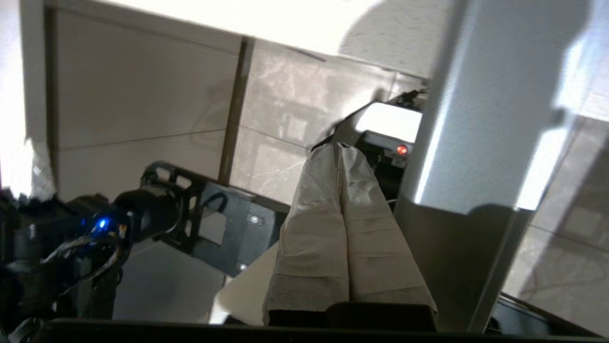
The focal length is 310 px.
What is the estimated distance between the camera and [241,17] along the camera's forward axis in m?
0.39
